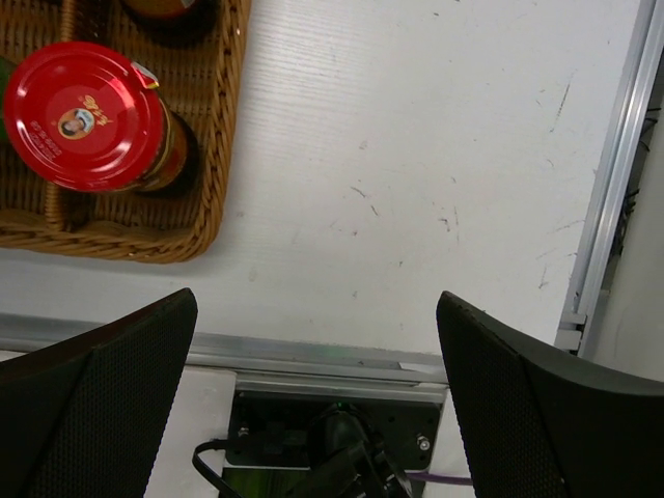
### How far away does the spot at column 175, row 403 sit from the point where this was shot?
approx. 0.353 metres

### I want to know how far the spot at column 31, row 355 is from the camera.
approx. 0.088 metres

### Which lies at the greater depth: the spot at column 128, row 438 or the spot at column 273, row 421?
the spot at column 273, row 421

